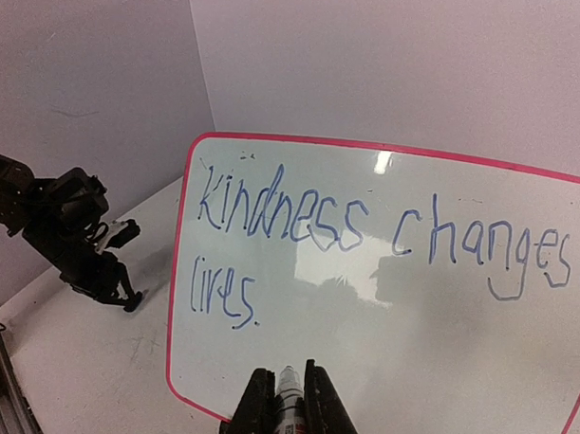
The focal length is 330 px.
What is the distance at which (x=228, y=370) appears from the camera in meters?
0.302

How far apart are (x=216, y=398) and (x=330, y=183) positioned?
0.252 metres

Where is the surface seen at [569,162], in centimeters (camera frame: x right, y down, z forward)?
(46.7, -9.2, 40.4)

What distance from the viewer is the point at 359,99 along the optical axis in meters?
0.609

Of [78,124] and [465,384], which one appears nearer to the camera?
[465,384]

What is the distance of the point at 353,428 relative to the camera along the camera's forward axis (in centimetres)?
6.3

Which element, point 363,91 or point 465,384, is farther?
point 363,91

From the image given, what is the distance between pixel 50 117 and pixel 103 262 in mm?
396

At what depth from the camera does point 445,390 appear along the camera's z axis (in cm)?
22.8

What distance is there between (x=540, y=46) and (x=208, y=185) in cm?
51.0

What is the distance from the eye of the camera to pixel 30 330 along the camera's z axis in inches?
17.69

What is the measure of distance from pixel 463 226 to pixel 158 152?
77.5 centimetres

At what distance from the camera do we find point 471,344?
22.3 centimetres

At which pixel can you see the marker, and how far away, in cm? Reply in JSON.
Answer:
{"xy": [292, 406], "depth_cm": 7.0}

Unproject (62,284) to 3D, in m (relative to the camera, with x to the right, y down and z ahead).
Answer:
(-0.465, 0.139, 0.548)

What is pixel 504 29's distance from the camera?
14.50 inches

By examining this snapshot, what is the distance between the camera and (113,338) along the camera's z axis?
1.435 feet

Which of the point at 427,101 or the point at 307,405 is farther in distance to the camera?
the point at 427,101
